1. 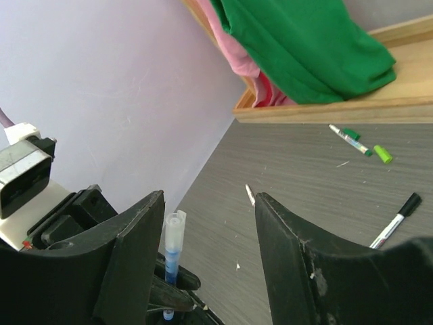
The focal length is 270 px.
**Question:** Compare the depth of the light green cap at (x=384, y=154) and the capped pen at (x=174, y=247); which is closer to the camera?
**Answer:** the capped pen

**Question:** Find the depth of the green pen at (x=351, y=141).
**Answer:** about 52.9 cm

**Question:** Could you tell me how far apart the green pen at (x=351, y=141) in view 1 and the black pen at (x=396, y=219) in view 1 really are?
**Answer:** about 18.7 cm

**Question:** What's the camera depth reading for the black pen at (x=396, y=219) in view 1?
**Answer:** about 39.4 cm

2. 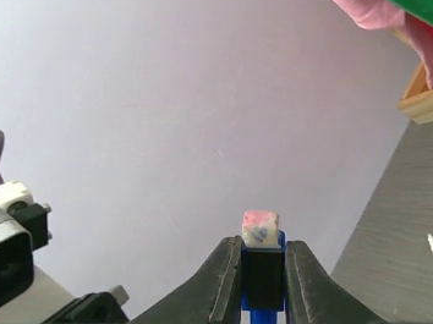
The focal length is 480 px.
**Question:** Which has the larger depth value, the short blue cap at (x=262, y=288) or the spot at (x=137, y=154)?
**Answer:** the spot at (x=137, y=154)

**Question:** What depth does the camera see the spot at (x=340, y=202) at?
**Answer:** about 83.7 cm

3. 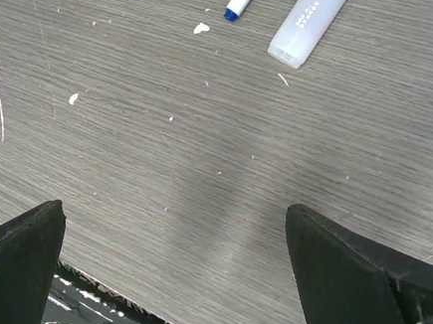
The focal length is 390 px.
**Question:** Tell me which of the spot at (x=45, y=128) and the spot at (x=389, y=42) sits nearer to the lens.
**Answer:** the spot at (x=389, y=42)

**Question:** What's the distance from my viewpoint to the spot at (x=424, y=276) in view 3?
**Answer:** about 8.1 cm

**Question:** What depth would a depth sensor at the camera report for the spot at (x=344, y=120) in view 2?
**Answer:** about 84.8 cm

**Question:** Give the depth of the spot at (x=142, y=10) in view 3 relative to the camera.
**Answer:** about 27.1 cm

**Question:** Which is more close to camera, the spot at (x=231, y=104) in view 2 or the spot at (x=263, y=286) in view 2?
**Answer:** the spot at (x=263, y=286) in view 2

